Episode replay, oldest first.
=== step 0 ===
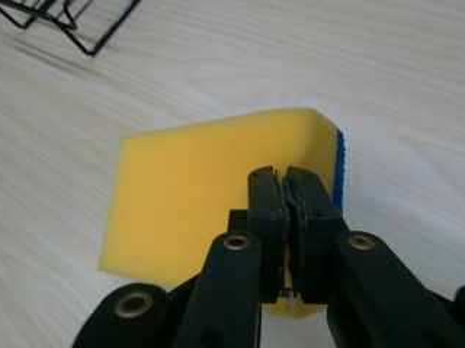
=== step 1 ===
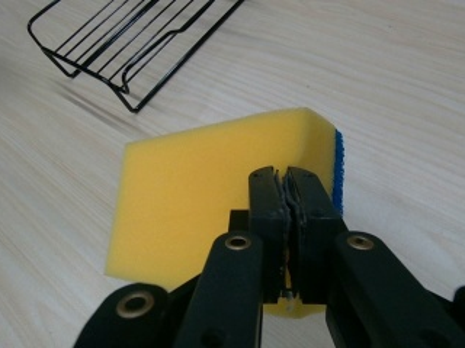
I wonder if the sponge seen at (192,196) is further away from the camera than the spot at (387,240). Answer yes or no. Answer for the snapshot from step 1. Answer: no
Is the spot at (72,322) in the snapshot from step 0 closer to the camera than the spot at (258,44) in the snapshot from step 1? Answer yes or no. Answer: yes
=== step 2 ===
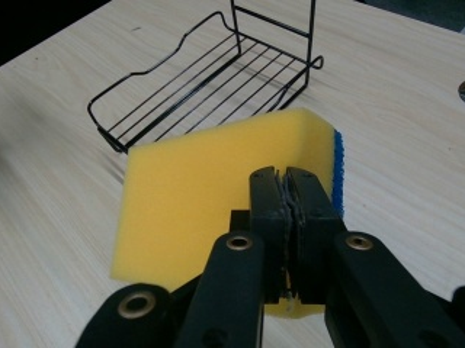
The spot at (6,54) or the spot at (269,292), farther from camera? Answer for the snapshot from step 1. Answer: spot at (6,54)
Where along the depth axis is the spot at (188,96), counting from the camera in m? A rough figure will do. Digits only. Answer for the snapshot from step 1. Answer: 0.30
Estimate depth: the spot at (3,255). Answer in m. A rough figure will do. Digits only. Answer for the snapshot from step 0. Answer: 0.23
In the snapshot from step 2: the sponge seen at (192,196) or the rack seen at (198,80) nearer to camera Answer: sponge
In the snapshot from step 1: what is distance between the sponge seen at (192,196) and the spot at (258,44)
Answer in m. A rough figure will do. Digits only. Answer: 0.22
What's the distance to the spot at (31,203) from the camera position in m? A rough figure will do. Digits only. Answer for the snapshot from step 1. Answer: 0.29
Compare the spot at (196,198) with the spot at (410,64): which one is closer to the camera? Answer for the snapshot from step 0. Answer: spot at (196,198)
